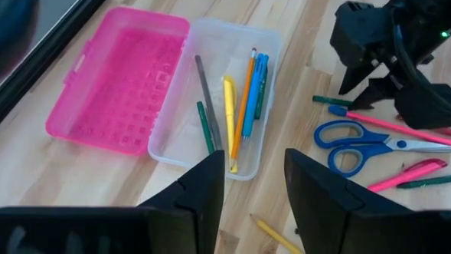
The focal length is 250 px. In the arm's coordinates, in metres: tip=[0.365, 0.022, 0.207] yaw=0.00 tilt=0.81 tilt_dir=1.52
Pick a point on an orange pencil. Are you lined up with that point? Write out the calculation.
Orange pencil: pixel (242, 108)
Going straight down, the gripper lands at: (234, 212)
Gap right in the picture ≈ 0.010 m
Gap up in the picture ≈ 0.130 m
Picture right, in the arm's axes = (cos(yaw), sin(yaw)) = (cos(0.00), sin(0.00)) = (1.000, 0.000)
Picture up, in the arm's axes = (-sin(yaw), cos(yaw)) = (0.000, 1.000)
Move = gap right × picture right + gap up × picture up = 0.010 × (1.000, 0.000) + 0.130 × (0.000, 1.000) = (0.010, 0.130) m
Goal = tip + move = (0.365, 0.022) + (0.010, 0.130) = (0.375, 0.152) m
Length of the move = √(0.010² + 0.130²) = 0.130 m
Lined up (within 0.02 m)? 0.130 ≥ 0.02, so no
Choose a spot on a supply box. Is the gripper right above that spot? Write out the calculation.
Supply box: pixel (216, 100)
Going straight down, the gripper lands at: (234, 212)
Gap right in the picture ≈ -0.026 m
Gap up in the picture ≈ 0.149 m
Picture right, in the arm's axes = (cos(yaw), sin(yaw)) = (cos(0.00), sin(0.00)) = (1.000, 0.000)
Picture up, in the arm's axes = (-sin(yaw), cos(yaw)) = (0.000, 1.000)
Move = gap right × picture right + gap up × picture up = -0.026 × (1.000, 0.000) + 0.149 × (0.000, 1.000) = (-0.026, 0.149) m
Goal = tip + move = (0.365, 0.022) + (-0.026, 0.149) = (0.339, 0.171) m
Length of the move = √((-0.026)² + 0.149²) = 0.151 m
Lined up (within 0.02 m)? 0.151 ≥ 0.02, so no
